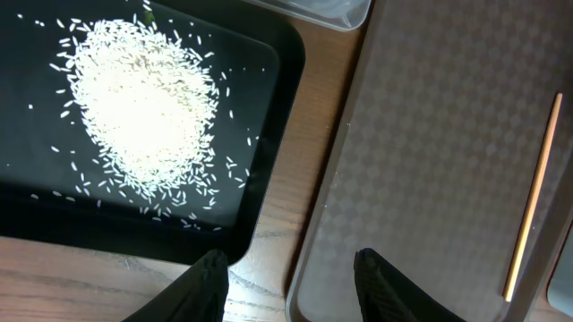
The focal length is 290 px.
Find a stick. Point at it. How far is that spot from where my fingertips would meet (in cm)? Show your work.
Where the fingertips would meet: at (285, 264), depth ≈ 9.5 cm
Stick: at (548, 139), depth ≈ 31.5 cm
Forward = object depth − fingertip depth = 31.5 − 9.5 = 22.0 cm
Right of the fingertips ≈ 28.5 cm
Down from the fingertips ≈ -5.8 cm
Distance = √(forward² + right² + down²) = √(22.0² + 28.5² + (-5.8)²) = 36.5 cm
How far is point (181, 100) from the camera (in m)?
0.225
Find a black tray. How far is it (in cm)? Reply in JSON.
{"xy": [255, 43], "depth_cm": 23.0}
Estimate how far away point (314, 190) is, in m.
0.268
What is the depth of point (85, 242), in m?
0.195
